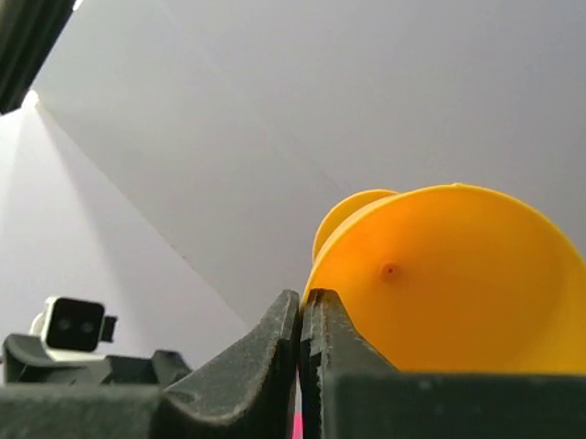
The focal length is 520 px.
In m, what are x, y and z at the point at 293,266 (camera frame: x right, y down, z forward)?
(0.001, 0.093, 1.025)

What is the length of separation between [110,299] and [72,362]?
2.367ft

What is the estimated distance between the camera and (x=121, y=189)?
1.134 m

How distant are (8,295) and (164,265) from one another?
294 mm

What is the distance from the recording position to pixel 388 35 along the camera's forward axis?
71.9 cm

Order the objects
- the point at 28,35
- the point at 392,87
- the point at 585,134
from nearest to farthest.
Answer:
the point at 585,134, the point at 392,87, the point at 28,35

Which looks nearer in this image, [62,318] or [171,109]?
[62,318]

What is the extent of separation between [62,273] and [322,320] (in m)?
0.965

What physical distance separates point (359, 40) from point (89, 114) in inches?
23.32

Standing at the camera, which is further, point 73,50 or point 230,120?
point 73,50

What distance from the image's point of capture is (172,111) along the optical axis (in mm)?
968

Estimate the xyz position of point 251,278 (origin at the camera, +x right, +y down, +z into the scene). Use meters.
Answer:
(-0.084, 0.123, 1.093)

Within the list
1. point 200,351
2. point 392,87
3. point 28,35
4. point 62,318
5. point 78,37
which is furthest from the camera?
point 28,35

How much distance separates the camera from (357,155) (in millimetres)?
837

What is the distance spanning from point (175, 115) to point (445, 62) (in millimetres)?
499

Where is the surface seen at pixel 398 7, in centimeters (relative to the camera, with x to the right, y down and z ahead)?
(14.2, -28.3, 69.3)

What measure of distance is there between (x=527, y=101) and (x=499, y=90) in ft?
0.127

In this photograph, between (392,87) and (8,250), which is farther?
(8,250)

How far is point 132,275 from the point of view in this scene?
3.457ft

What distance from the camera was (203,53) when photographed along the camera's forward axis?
0.879 m

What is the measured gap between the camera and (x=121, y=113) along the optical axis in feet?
3.360

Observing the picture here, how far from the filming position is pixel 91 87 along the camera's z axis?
102.5cm

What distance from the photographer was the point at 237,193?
3.270 feet
